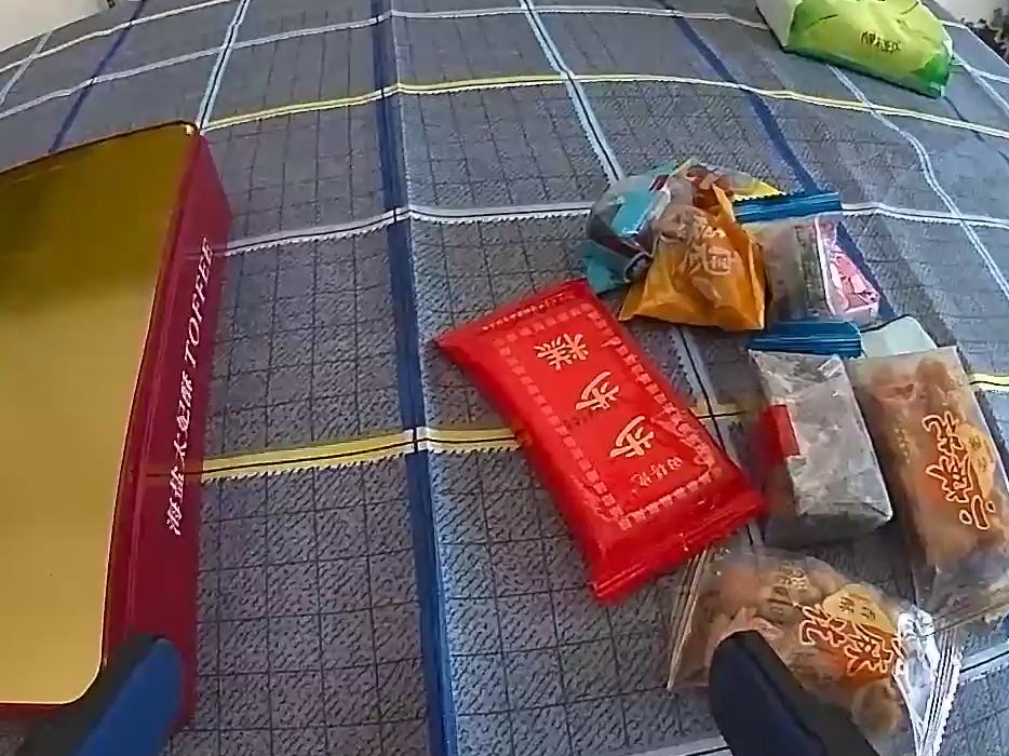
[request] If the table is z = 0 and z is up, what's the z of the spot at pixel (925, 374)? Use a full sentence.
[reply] Measured up from the table, the spot at pixel (925, 374) is at 3.1 cm.
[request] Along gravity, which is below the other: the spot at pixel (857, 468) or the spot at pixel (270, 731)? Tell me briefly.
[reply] The one that's lower is the spot at pixel (270, 731).
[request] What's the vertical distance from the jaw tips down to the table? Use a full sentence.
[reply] To bring its tips level with the table, the hand must descend 5.6 cm.
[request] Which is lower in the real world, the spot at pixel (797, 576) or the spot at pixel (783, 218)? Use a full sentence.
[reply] Of the spot at pixel (797, 576) and the spot at pixel (783, 218), the spot at pixel (797, 576) is lower.
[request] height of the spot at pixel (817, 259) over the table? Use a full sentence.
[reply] Relative to the table, the height of the spot at pixel (817, 259) is 3.9 cm.
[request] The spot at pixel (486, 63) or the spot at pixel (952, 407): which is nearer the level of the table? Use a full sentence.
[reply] Of the spot at pixel (486, 63) and the spot at pixel (952, 407), the spot at pixel (486, 63) is lower.
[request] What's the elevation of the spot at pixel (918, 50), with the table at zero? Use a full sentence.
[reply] Relative to the table, the height of the spot at pixel (918, 50) is 3.5 cm.
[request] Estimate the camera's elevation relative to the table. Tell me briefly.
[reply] The lens's height over the table is 18.7 cm.
